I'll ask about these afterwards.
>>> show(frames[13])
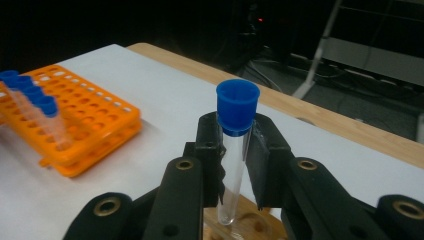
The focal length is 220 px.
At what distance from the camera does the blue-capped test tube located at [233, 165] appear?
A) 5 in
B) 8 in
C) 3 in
C)
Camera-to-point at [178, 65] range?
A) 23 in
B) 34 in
A)
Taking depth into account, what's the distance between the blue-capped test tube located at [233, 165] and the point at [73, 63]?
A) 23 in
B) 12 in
A)
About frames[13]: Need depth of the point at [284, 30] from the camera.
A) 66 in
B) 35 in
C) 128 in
A)
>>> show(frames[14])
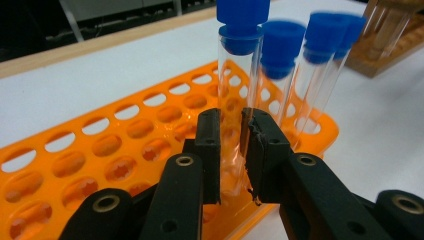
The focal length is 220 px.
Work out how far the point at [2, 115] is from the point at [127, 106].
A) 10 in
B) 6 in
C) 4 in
B)
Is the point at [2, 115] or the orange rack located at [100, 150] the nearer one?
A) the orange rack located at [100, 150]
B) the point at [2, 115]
A)
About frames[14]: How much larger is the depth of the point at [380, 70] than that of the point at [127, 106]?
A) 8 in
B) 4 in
B)
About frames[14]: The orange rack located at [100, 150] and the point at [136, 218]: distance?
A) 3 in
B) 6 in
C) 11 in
A)
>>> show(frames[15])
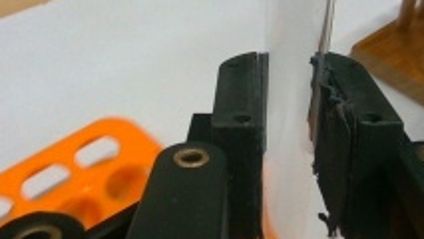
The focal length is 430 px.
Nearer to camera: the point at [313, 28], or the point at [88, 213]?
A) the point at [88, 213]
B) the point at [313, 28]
B)
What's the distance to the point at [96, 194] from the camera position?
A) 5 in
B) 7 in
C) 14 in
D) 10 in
B)
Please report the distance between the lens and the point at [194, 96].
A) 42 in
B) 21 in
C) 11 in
C)
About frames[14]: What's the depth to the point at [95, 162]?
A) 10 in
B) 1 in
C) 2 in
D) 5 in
D)
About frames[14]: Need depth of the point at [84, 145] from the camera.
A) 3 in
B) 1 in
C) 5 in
C)
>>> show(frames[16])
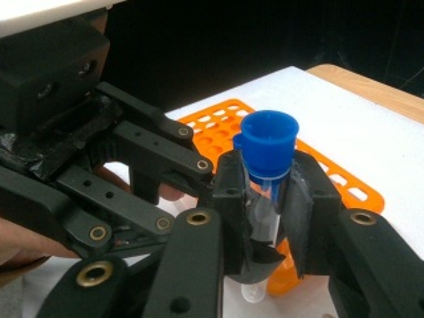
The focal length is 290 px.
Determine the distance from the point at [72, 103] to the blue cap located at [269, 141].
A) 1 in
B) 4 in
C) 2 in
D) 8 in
B)
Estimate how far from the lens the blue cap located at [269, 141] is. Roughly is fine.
3 in
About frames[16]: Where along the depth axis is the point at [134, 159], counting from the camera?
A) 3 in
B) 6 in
B)
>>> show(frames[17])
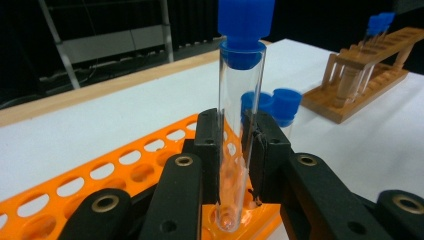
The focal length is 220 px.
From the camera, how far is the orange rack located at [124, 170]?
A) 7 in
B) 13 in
A)
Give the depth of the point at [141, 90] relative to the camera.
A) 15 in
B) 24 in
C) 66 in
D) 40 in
A)
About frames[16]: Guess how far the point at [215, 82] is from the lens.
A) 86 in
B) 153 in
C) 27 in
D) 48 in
D)
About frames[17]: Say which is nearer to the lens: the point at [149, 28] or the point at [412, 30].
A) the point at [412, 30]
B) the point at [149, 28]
A)
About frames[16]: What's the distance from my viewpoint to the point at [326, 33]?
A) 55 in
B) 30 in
A)
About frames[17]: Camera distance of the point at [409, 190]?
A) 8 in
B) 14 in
A)
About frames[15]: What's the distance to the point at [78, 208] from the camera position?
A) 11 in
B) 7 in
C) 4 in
B)
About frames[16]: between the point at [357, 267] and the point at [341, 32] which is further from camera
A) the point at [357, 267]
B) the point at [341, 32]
B)
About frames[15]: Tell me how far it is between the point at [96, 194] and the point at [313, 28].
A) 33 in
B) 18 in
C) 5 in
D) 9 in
C)
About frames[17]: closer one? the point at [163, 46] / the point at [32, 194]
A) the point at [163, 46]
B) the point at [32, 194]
B)
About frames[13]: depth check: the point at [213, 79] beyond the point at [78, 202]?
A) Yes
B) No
A)
